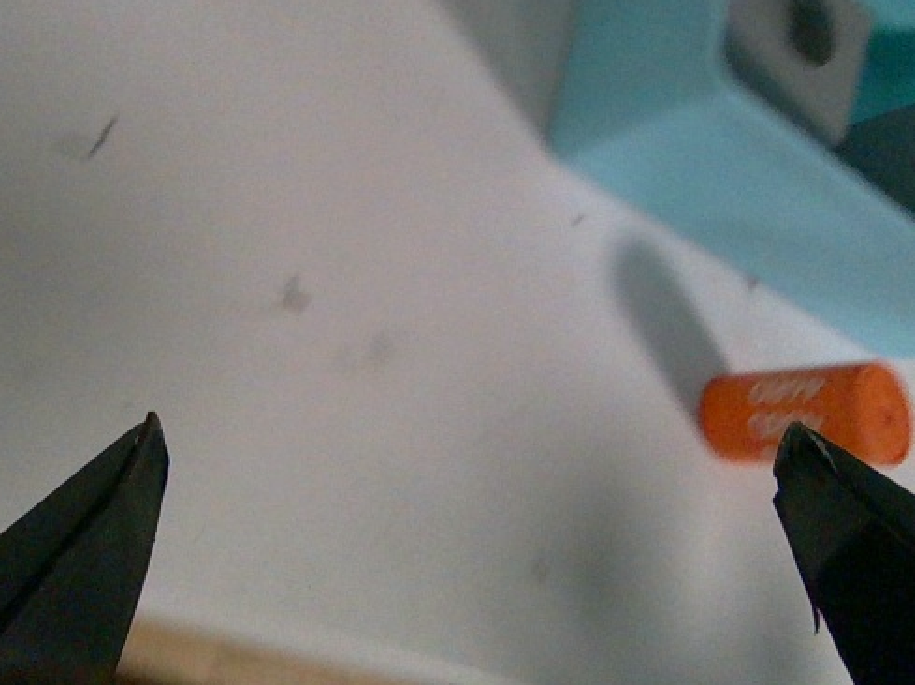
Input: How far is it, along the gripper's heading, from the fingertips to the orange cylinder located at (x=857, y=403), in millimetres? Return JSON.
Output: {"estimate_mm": 160}
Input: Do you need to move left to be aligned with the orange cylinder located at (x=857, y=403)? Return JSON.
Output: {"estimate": false}
